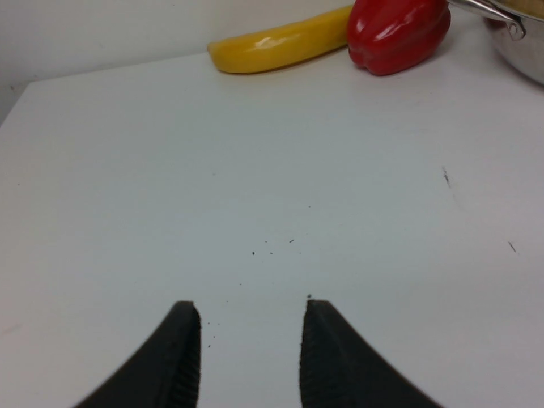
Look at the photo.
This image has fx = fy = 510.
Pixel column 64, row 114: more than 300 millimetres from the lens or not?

yes

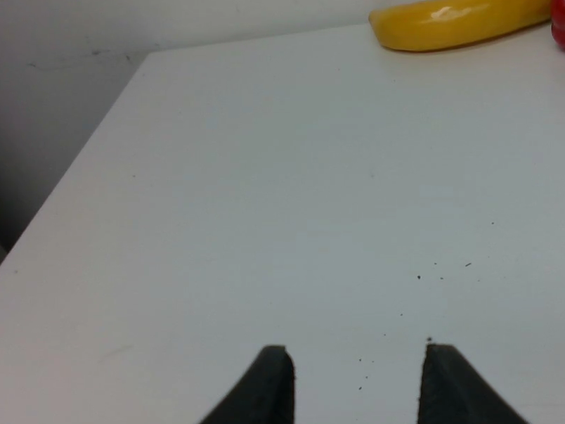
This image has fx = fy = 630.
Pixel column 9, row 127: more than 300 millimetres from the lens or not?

yes

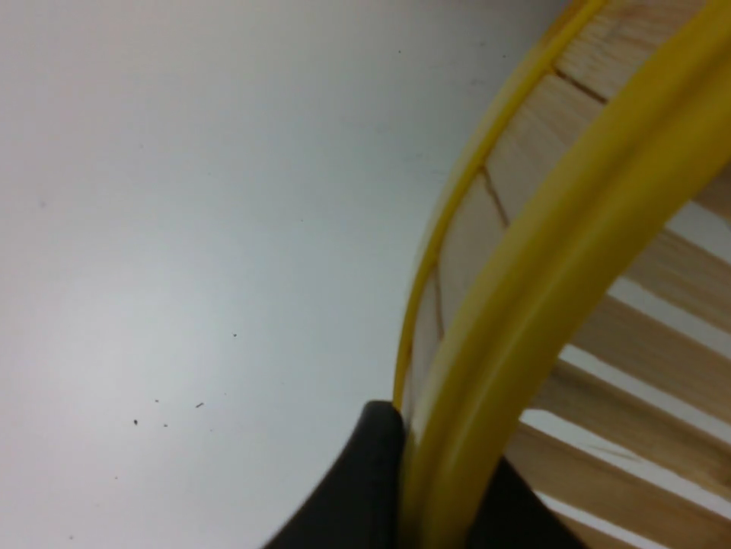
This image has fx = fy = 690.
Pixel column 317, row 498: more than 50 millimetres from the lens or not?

yes

